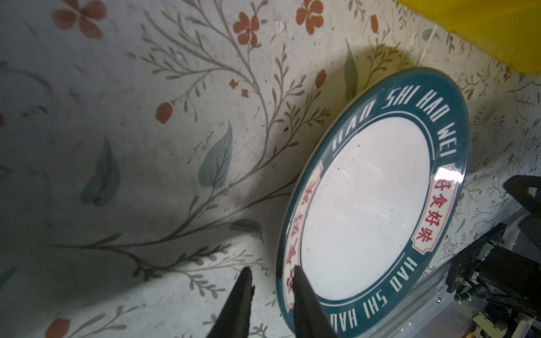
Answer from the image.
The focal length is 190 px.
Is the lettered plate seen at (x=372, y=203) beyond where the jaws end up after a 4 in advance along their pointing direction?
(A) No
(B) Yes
(A)
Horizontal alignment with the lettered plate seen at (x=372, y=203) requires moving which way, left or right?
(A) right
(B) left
(A)
